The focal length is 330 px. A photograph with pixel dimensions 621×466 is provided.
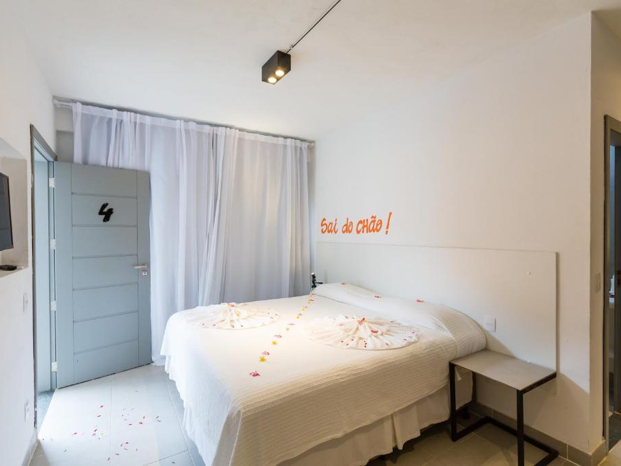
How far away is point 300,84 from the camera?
9.11ft

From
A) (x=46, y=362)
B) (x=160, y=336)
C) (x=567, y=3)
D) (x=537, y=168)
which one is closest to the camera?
(x=567, y=3)

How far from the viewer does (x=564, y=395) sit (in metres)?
2.04

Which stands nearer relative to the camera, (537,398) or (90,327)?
(537,398)

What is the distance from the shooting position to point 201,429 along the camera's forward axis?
5.65ft

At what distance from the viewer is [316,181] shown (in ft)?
14.6

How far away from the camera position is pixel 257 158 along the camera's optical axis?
13.2 feet

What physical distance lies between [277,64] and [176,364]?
226cm

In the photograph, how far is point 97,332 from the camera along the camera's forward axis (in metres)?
3.07

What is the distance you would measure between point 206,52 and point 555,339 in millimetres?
2922

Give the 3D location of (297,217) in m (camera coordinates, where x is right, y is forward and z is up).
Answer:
(-0.18, 4.32, 0.21)

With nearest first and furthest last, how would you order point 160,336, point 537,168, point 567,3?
point 567,3 < point 537,168 < point 160,336

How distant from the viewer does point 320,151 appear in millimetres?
4380

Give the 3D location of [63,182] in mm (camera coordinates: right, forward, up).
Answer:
(-2227, 2901, 454)

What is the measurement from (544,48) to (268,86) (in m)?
1.95

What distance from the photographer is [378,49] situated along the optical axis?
7.41 feet

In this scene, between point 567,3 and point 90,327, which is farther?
point 90,327

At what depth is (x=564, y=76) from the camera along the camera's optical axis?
2.04m

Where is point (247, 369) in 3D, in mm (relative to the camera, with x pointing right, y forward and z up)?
(-341, 1772, -736)

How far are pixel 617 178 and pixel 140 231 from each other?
4060 mm

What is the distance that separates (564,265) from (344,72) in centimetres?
200

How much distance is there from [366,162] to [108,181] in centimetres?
260

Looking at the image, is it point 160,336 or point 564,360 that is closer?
point 564,360
